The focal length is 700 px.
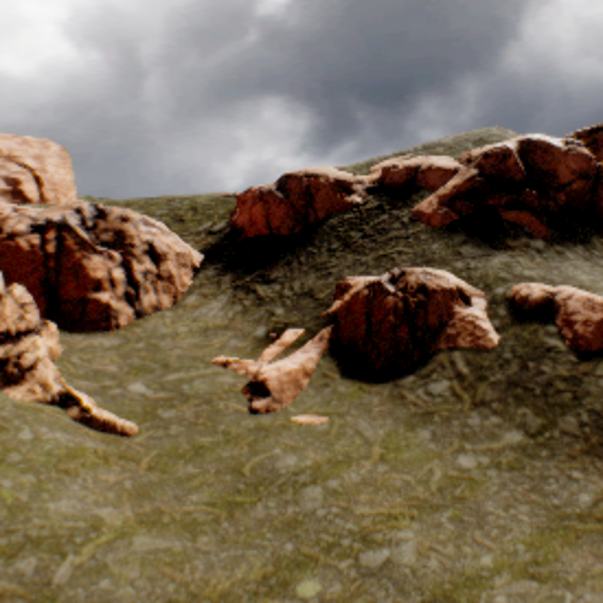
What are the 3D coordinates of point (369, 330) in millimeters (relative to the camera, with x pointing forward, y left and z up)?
(29129, -2904, -974)

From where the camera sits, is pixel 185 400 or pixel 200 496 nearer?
pixel 200 496

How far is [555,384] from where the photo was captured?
24.3 m

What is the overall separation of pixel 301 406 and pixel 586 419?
988cm

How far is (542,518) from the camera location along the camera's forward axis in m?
19.8

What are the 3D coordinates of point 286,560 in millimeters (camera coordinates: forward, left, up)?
(19355, 176, -6134)

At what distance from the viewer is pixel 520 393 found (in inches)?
965

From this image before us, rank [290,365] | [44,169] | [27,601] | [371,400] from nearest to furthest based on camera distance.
[27,601]
[371,400]
[290,365]
[44,169]

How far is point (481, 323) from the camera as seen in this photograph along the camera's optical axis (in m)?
27.6

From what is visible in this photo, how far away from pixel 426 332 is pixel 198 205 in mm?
27247

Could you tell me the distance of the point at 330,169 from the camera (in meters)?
41.3

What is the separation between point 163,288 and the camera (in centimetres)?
3695

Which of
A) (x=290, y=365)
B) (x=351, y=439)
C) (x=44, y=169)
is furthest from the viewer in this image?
(x=44, y=169)

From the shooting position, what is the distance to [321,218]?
40.0m

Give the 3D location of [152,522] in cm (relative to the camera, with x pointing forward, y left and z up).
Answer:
(2065, 365, -545)

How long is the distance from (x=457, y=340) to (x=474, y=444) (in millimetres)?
5270

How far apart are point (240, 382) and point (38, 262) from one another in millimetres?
12010

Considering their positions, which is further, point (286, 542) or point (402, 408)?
point (402, 408)

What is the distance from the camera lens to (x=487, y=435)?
23493 mm

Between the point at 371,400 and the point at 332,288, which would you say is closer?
the point at 371,400

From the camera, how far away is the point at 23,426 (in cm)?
2334

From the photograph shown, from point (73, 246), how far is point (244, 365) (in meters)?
10.8

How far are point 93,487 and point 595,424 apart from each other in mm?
14938
